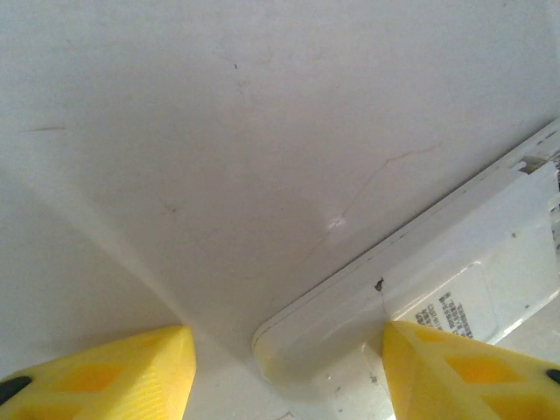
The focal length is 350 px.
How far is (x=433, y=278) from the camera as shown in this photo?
90mm

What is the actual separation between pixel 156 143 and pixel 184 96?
1.2 centimetres

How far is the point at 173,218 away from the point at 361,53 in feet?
0.197

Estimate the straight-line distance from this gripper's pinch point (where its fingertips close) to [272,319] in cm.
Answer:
0.6

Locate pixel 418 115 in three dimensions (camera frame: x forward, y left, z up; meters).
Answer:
(0.094, -0.038, 0.026)

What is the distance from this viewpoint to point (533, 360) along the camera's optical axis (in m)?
0.067

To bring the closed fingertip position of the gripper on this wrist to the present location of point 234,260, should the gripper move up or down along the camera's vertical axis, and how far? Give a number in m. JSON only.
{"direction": "up", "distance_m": 0.022}

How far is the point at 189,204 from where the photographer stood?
8.0 centimetres

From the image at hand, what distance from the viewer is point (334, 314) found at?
3.32 inches

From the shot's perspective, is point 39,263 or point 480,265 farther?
point 480,265

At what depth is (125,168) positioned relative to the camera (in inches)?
2.89

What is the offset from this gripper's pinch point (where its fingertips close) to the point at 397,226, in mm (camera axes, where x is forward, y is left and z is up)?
(9, -33, 30)

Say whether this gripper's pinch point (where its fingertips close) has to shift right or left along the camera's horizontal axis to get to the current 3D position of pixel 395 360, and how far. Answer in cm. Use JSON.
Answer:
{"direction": "right", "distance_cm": 2.7}

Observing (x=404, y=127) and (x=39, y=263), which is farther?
(x=404, y=127)

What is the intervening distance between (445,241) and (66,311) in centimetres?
9.5

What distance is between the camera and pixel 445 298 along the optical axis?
9.3 centimetres

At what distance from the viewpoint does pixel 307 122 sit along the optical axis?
84 mm

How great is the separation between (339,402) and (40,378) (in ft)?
0.228

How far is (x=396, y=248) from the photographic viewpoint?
9.5 cm

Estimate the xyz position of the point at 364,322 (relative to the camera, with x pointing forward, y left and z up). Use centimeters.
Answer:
(8.6, -2.1, -2.8)

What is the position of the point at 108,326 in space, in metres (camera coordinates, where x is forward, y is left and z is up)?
(0.082, 0.041, -0.028)

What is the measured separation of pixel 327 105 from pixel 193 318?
64 millimetres

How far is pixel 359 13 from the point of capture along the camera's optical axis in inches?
3.18

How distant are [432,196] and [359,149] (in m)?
0.031
